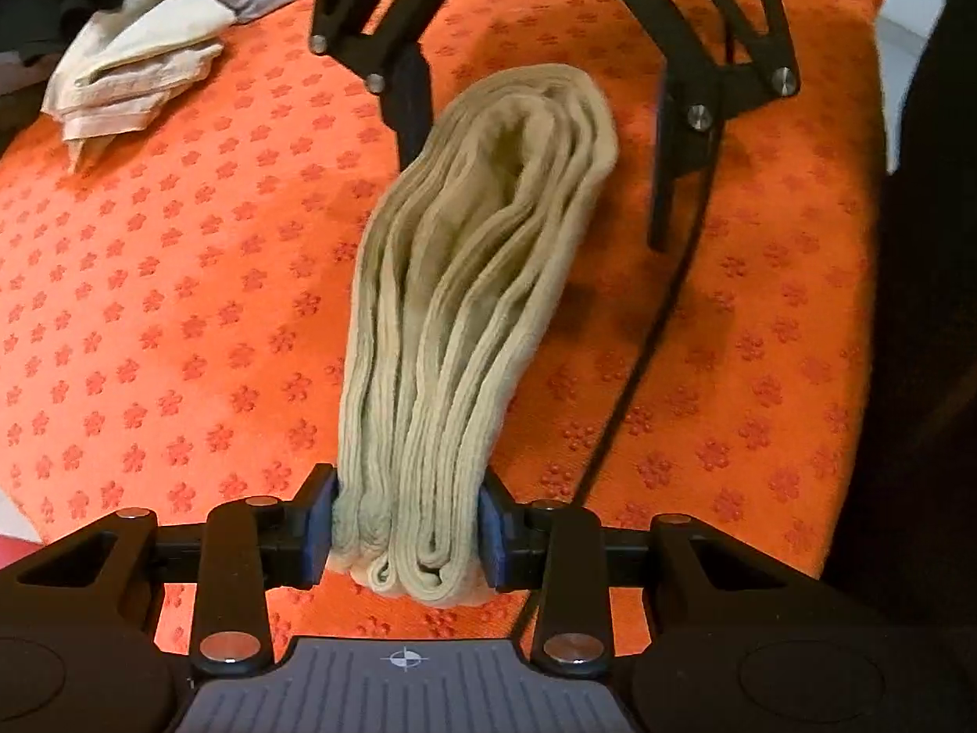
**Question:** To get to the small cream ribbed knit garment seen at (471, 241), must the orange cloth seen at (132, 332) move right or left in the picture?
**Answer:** right

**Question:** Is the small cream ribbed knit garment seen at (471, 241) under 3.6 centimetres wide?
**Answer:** No.

